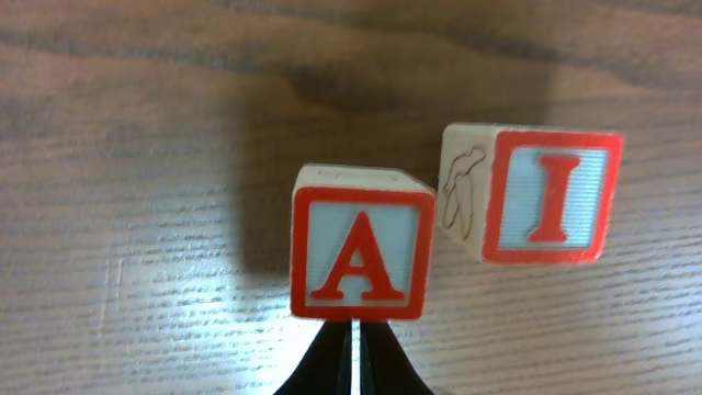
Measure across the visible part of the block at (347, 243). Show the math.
True span ≈ 3.0 cm
Edges: (291, 240), (430, 248)
Apparent span = sqrt((430 - 291)^2 + (248 - 240)^2) = 139 px
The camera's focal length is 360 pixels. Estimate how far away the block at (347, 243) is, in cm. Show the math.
Depth = focal length * true span / apparent span = 360 * 3.0 / 139 = 7.8 cm
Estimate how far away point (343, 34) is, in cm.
9.4
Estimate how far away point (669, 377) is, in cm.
13.4
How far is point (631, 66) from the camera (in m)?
0.105
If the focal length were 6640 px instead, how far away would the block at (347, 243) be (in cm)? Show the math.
Depth = focal length * true span / apparent span = 6640 * 3.0 / 139 = 143.3 cm
